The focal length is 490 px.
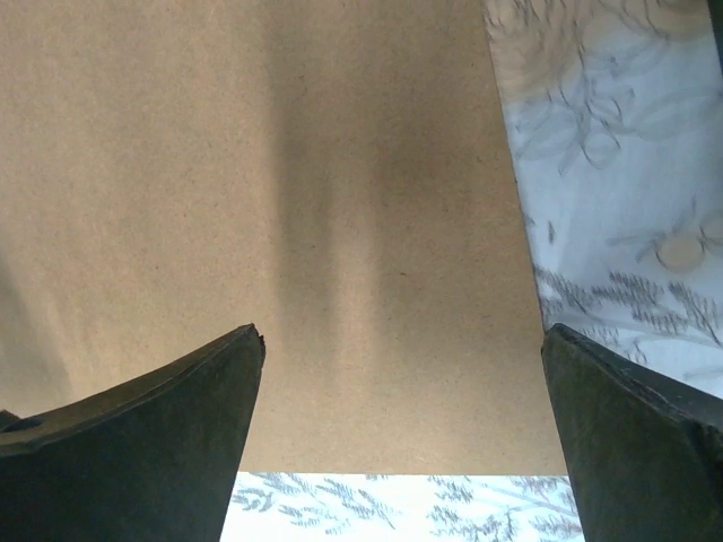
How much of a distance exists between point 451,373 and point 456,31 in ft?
0.35

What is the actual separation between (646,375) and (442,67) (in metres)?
0.09

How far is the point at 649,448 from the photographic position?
0.262ft

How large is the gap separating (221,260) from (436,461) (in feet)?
0.36

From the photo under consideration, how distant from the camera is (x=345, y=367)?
18.2cm

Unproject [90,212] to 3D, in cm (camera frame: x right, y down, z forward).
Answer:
(-10.7, -2.3, 20.3)

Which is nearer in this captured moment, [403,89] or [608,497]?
[608,497]

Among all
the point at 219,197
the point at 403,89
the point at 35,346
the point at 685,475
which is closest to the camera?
the point at 685,475

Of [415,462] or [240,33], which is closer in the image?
[240,33]

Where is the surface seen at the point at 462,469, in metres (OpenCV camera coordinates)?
(0.038, 0.074, 0.178)

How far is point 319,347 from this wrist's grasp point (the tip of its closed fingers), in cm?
4.4

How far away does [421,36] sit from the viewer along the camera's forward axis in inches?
5.19

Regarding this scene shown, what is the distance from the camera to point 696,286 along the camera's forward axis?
0.13 m

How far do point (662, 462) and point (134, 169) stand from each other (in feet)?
0.61

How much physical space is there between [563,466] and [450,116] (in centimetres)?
12.2

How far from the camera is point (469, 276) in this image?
150 mm

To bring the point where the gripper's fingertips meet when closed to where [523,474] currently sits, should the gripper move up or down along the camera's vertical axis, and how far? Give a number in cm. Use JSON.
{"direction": "down", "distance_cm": 5.3}

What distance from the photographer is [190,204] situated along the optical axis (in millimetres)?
182

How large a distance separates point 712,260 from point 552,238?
0.04 meters

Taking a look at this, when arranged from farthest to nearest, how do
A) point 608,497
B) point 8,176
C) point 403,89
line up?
1. point 8,176
2. point 403,89
3. point 608,497

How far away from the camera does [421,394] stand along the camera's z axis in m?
0.17

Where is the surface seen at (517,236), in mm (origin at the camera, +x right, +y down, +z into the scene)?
(46, -10, 141)

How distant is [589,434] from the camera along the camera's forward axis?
10.7cm

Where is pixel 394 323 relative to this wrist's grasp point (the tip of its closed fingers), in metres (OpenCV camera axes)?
(0.000, -0.002, 0.018)

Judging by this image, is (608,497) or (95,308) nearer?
(608,497)

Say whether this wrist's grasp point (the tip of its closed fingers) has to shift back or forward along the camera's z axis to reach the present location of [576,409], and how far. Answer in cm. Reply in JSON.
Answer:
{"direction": "back", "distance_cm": 3.4}

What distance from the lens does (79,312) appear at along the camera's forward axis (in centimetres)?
22.7
